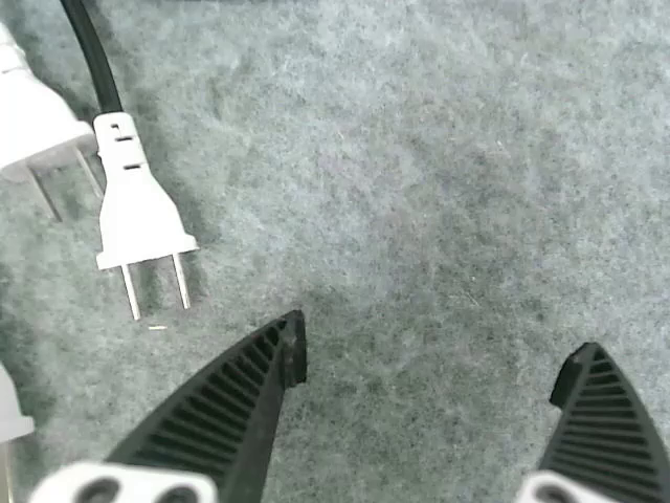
So how far away from us is the spot at [73, 352] in this picture?
1. 9.1 inches 2. 5.0 inches
2. 5.0 inches
By how much does the camera's distance to the spot at [555, 294] exceed its distance to the plug @ [136, 209]?
1. 3.3 inches 2. 1.2 inches 3. 2.0 inches
2. 1.2 inches
What's the depth to the spot at [295, 264]?
1. 1.3 inches 2. 5.6 inches 3. 2.7 inches
2. 5.6 inches
Let me check the distance from the plug @ [136, 209] to the spot at [555, 294].
1. 5.3 inches 2. 2.8 inches
1. 5.3 inches
Out of the spot at [307, 401] and the spot at [411, 44], which is closer in?
1. the spot at [307, 401] 2. the spot at [411, 44]
1. the spot at [307, 401]
Along the viewing direction, how far away is the spot at [616, 86]?
1. 7.1 inches 2. 10.3 inches 3. 14.9 inches
1. 7.1 inches
